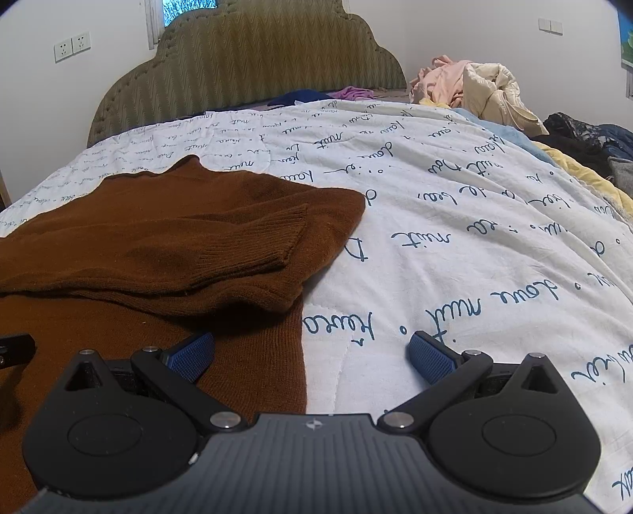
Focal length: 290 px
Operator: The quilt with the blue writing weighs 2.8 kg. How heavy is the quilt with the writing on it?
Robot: 2.8 kg
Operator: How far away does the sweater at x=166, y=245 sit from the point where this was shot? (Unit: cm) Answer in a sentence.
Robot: From the lens, the sweater at x=166, y=245 is about 18.3 centimeters away.
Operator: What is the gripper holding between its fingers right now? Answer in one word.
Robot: Nothing
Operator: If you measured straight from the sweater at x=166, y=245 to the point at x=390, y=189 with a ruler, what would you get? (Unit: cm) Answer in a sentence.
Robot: As the crow flies, the sweater at x=166, y=245 to the point at x=390, y=189 is 19.2 centimeters.
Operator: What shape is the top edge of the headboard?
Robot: It is curved and scalloped, rising to a raised section in the middle.
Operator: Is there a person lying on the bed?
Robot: No, nobody is there.
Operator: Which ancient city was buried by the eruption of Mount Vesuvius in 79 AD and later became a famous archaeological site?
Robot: Pompeii was buried by that eruption of Mount Vesuvius.
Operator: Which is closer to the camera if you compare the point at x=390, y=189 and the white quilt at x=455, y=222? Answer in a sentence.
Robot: Of the two, the point at x=390, y=189 and the white quilt at x=455, y=222, the one nearest the camera is the white quilt at x=455, y=222.
